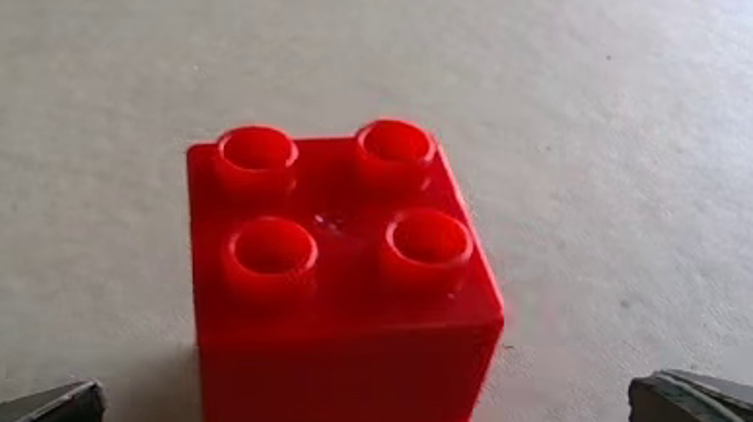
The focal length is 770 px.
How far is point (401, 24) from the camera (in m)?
0.184
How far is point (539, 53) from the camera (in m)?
0.180
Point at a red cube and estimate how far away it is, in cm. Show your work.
Position in the image: (337, 314)
Edges: (194, 328), (502, 302)
Apparent size = sqrt((502 - 194)^2 + (328 - 302)^2) = 309 px
True size: about 3.2 cm
Distance = focal length * true size / apparent size = 770 * 3.2 / 309 = 8.0 cm
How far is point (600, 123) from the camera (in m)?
0.163
